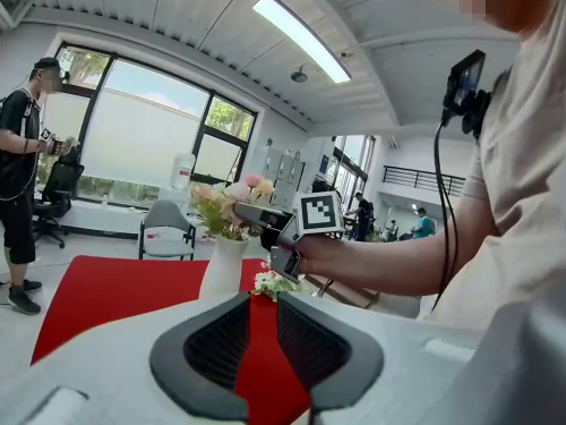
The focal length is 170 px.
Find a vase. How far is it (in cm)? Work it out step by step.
Position in the image: (221, 281)
Edge pixels: (207, 266), (241, 272)
Size in pixels = sqrt((241 - 207)^2 + (272 - 266)^2) = 35 px
Actual size: about 7.5 cm
Depth = focal length * actual size / size in pixels = 170 * 7.5 / 35 = 36.4 cm
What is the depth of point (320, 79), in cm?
208.8
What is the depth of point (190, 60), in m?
1.875
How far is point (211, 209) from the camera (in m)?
0.329
